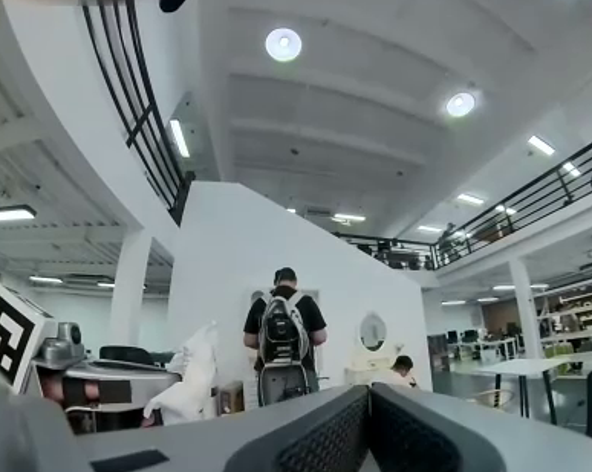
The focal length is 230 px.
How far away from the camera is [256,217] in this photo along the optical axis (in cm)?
375.6

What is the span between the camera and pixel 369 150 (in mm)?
6015

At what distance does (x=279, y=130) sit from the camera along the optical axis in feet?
19.467

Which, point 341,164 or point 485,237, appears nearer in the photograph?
point 485,237

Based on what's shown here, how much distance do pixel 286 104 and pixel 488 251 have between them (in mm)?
5542

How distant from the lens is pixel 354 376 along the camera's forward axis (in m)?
2.622

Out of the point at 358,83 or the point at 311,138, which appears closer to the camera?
the point at 358,83

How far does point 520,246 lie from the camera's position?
9.274 feet

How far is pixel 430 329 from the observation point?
17.902 ft

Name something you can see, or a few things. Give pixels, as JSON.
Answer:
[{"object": "bag", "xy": [193, 373]}]

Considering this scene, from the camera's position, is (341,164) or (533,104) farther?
(341,164)

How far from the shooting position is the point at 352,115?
5.261 metres

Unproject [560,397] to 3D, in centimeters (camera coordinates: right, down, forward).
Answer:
(333.5, 211.9, 122.6)

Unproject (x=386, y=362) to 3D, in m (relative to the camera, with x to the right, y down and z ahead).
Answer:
(1.213, 1.830, 2.806)

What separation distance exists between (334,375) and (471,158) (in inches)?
223.90

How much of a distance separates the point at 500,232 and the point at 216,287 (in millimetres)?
5657

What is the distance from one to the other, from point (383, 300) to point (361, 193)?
4.842 m

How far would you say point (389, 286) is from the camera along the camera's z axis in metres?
3.484
